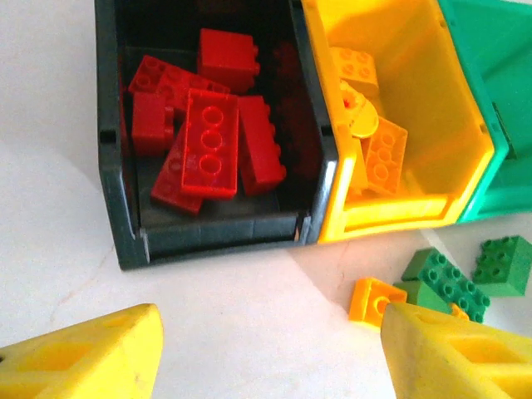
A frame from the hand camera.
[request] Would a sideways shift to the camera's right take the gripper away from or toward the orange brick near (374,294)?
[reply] toward
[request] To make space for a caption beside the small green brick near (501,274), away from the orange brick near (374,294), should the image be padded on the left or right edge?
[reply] right
